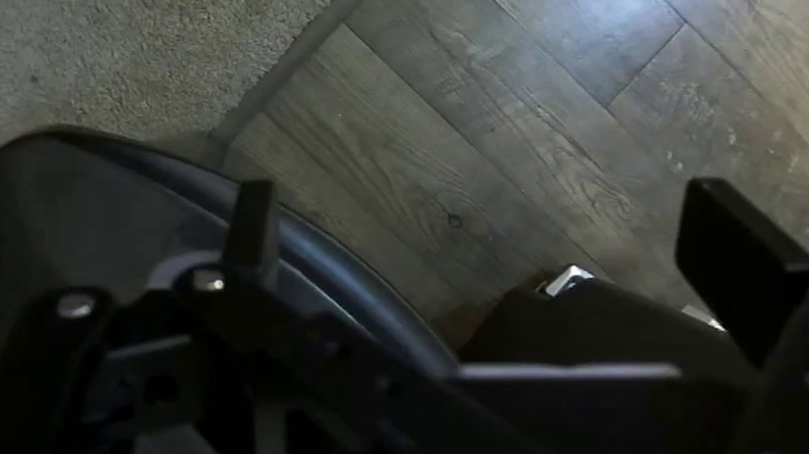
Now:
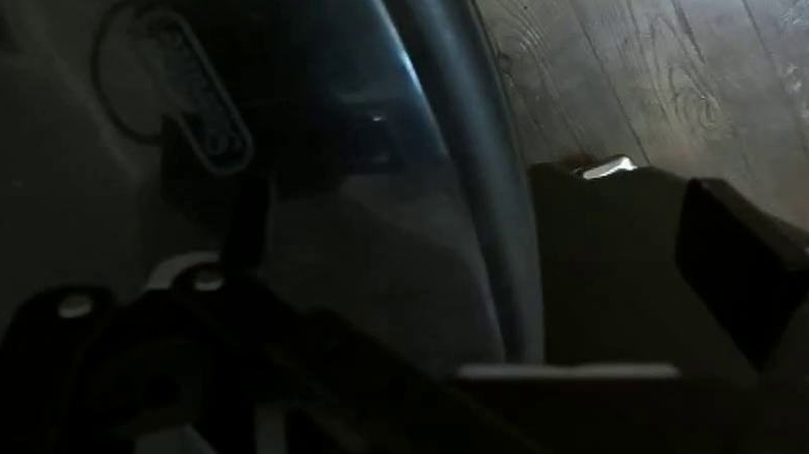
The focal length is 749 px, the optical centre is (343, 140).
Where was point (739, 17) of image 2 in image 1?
[616, 130]
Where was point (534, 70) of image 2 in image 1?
[480, 219]
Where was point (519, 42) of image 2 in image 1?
[461, 202]
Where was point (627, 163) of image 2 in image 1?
[576, 270]
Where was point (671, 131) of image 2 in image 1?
[600, 230]
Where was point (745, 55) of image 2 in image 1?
[632, 156]
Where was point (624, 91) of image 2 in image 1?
[554, 211]
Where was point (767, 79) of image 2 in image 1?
[656, 167]
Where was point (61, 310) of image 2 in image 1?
on the gripper
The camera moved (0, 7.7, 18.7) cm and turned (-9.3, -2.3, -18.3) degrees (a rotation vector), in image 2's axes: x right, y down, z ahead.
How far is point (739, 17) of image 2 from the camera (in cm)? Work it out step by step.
Match in image 1: (616, 130)
Lens distortion: small
Without the rotation = (616, 130) rotated by (9.3, 2.3, 18.3) degrees = (660, 102)
Shift in y = 102 - 17 = 85 px
Pixels from centre = 102 - 140 = -38 px
Depth = (focal length * move down - pixels from centre * move ahead) / shift = (749 * 7.7 - (-38) * 18.7) / 85 = (5767.3 - (-710.6)) / 85 = 6477.9 / 85 = 76.2 cm
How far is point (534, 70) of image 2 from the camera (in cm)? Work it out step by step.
Match in image 1: (480, 219)
Lens distortion: small
Without the rotation = (480, 219) rotated by (9.3, 2.3, 18.3) degrees = (497, 143)
Shift in y = 143 - 70 = 73 px
Pixels from centre = 143 - 140 = 3 px
Depth = (focal length * move down - pixels from centre * move ahead) / shift = (749 * 7.7 - 3 * 18.7) / 73 = (5767.3 - 56.1) / 73 = 5711.2 / 73 = 78.2 cm
